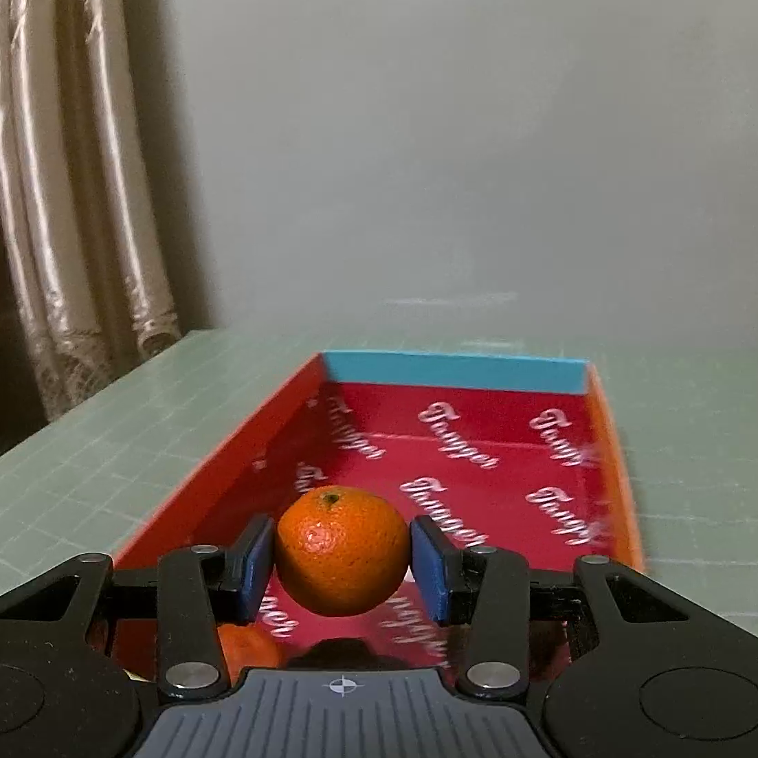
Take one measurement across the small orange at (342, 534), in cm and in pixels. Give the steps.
Real span: about 3.4 cm
Edges: (342, 486), (342, 616)
Span in pixels = 616 - 486 = 130 px
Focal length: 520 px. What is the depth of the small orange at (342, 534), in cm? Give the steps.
Depth = focal length * real span / span in pixels = 520 * 3.4 / 130 = 13.6 cm
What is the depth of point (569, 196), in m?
0.435
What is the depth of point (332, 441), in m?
0.323
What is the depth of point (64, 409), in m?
0.609
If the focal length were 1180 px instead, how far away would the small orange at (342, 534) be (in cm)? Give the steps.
Depth = focal length * real span / span in pixels = 1180 * 3.4 / 130 = 30.9 cm
